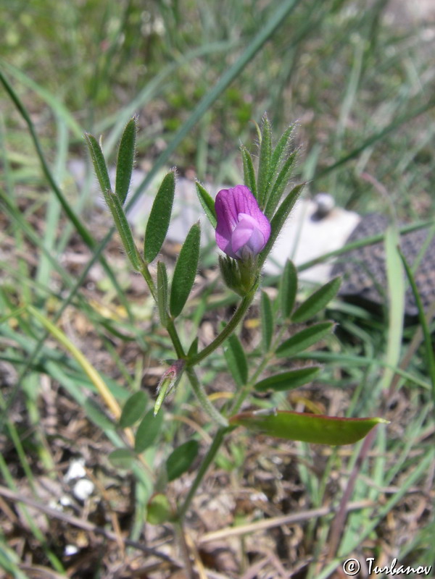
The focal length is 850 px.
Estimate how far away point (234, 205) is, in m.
0.145
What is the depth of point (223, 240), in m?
0.145
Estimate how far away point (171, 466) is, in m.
0.194
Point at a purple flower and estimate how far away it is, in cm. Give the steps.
Location: (240, 223)
Edge pixels: (232, 188), (248, 257)
Size in pixels = sqrt((248 - 232)^2 + (257 - 188)^2) = 71 px
Real size: about 1.2 cm
Distance from the camera = focal length * real size / size in pixels = 850 * 1.2 / 71 = 14.4 cm
